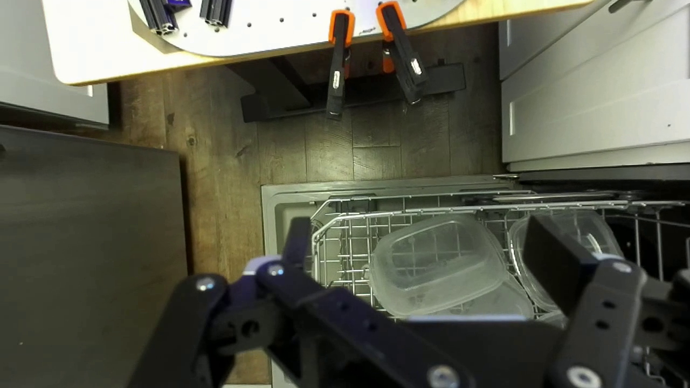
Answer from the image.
Q1. Depth-wise, point <440, 254> or point <150, 246>: which comes first? Reply in plain English.
A1. Point <440, 254> sits closer.

Q2. What's the distance to point <516, 70> from the camera position? Reply in plain English.
A2. Estimated at 40 inches.

Q3. Let me know the depth of the translucent lunch box at <434, 269>. Reply in plain English.
A3. Roughly 25 inches from the viewpoint.

Q4. In this image, is point <294, 107> over 20 inches away from the camera? Answer yes or no.
A4. yes

Q5. What's the range from the camera to point <399, 167>? Reply in plain English.
A5. Estimated at 51 inches.

